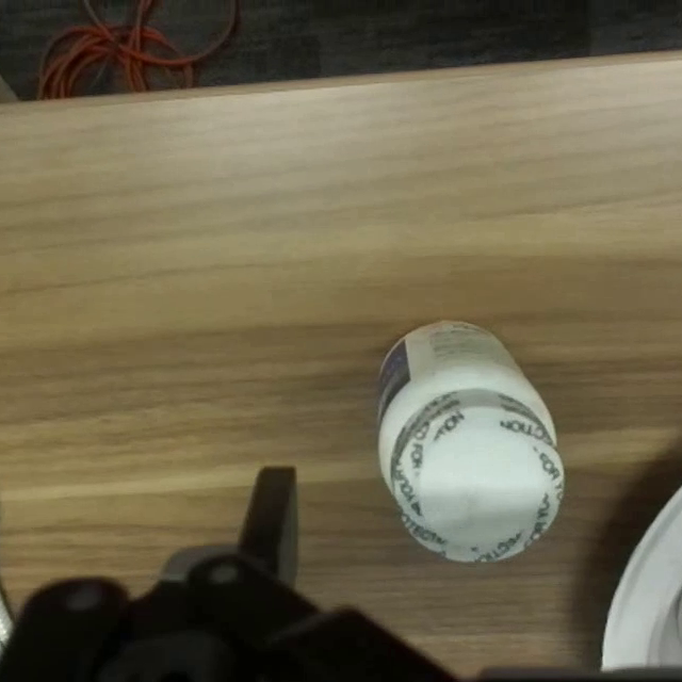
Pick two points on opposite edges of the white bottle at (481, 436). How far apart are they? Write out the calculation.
Physical span ≈ 4.3 cm
Edges: (380, 470), (549, 414)
Span in pixels = √((549 − 380)² + (470 − 414)²) = 178 px
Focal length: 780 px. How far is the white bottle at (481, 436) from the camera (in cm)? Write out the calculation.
Depth = focal length × physical span ÷ span in pixels = 780 × 4.3 ÷ 178 = 18.8 cm
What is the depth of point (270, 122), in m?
0.24
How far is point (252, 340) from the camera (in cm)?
25.8
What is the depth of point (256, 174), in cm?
24.3
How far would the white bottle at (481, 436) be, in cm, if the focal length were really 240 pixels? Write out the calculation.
Depth = focal length × physical span ÷ span in pixels = 240 × 4.3 ÷ 178 = 5.8 cm
